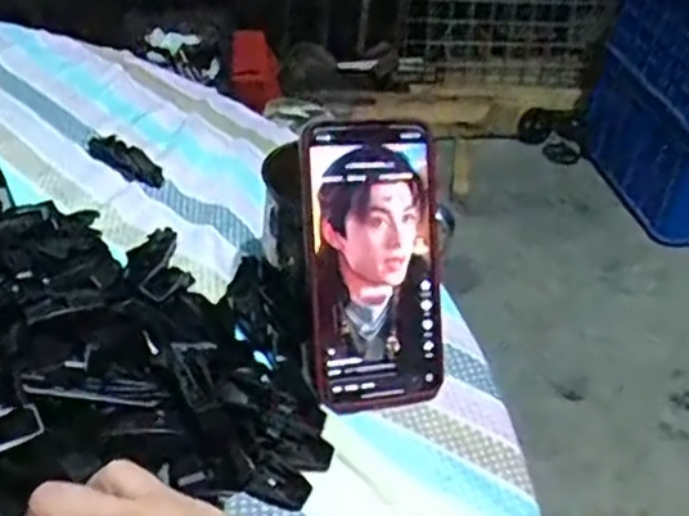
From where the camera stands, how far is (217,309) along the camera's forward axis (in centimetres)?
49.9

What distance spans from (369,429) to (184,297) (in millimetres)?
139

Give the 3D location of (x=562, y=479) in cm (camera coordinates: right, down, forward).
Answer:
(37.9, 38.5, 139.3)

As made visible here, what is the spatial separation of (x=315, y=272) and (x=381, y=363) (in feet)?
0.209

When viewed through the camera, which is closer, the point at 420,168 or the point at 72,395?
the point at 72,395

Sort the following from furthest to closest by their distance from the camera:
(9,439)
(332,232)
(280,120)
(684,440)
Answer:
1. (684,440)
2. (280,120)
3. (332,232)
4. (9,439)

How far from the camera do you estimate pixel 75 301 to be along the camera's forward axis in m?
0.446

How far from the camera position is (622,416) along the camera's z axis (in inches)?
65.24

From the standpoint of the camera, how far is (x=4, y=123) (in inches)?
27.12

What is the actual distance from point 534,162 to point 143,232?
81.41 inches

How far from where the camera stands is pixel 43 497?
0.315 m

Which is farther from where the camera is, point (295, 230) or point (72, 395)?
point (295, 230)

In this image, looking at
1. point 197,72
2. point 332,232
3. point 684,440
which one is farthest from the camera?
point 197,72

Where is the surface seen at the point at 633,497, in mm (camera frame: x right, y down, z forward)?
(542, 450, 1501)

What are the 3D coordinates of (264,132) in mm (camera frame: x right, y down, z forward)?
(-70, -109, 708)

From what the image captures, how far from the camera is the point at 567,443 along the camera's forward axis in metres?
1.695

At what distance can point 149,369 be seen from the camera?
418 mm

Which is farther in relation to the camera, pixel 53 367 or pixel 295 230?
pixel 295 230

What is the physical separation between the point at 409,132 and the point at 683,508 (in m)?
1.395

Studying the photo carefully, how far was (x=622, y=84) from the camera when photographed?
8.676ft

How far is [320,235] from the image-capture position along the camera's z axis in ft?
1.468

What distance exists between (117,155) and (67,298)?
22.2 centimetres

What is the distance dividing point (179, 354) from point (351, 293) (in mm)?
100
